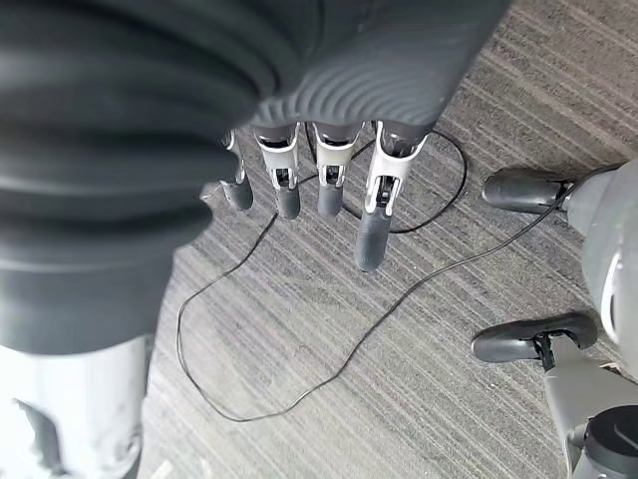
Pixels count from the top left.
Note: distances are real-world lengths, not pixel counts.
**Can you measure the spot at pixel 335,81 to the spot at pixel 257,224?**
Looks like 69.5cm.

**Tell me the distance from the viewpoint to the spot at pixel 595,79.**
Estimated at 48.3cm.

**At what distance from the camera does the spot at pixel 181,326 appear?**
The camera is 93.1cm from the spot at pixel 181,326.

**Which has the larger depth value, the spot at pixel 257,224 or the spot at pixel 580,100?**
I think the spot at pixel 257,224.

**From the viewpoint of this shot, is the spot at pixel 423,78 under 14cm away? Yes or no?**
Yes

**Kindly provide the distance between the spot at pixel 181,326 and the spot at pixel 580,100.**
Best guess: 102.5cm.

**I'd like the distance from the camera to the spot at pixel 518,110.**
Maybe 52.7cm.

